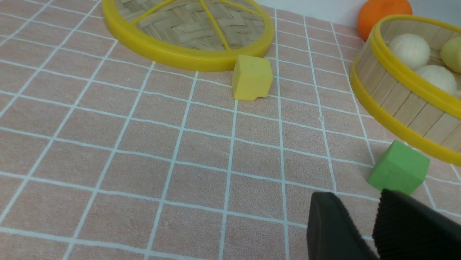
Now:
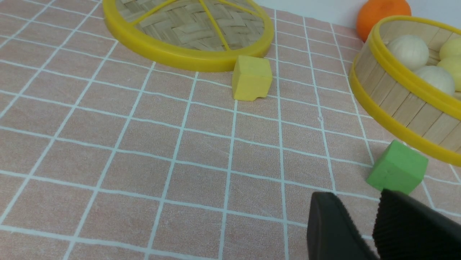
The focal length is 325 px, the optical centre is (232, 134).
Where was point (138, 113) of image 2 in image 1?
[137, 114]
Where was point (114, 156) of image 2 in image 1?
[113, 157]
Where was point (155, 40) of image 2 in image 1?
[155, 40]
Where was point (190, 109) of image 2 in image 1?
[190, 109]
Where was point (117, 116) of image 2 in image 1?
[117, 116]
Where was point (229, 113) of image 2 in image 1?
[229, 113]
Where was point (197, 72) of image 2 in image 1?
[197, 72]
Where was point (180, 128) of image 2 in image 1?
[180, 128]
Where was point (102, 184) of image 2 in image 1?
[101, 185]
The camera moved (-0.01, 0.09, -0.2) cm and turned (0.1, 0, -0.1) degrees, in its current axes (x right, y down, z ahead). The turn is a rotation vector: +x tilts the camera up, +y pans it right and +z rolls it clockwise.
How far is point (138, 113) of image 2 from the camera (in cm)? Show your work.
Match in image 1: (137, 114)
Lens distortion: small
With the camera's turn undone = (137, 114) rotated by (-0.1, 0, 0.1) degrees = (137, 114)
Shift in x = 137 - 138 = -1 px, too small to triangulate
Estimated depth ≈ 30.9 cm
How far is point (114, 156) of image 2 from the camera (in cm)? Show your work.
Match in image 1: (113, 157)
Lens distortion: small
With the camera's turn undone = (113, 157) rotated by (-0.1, 0, 0.1) degrees = (113, 157)
Shift in x = 113 - 114 = -1 px, too small to triangulate
Estimated depth ≈ 26.9 cm
